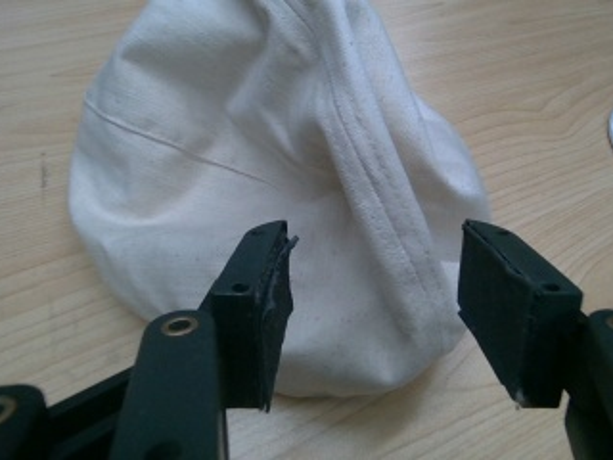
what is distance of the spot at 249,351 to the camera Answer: 74 mm
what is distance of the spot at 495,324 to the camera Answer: 82 mm
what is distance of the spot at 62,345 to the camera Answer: 174 mm
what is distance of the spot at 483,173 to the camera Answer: 237 mm
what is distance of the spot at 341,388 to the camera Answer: 149 mm
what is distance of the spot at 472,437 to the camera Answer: 152 mm
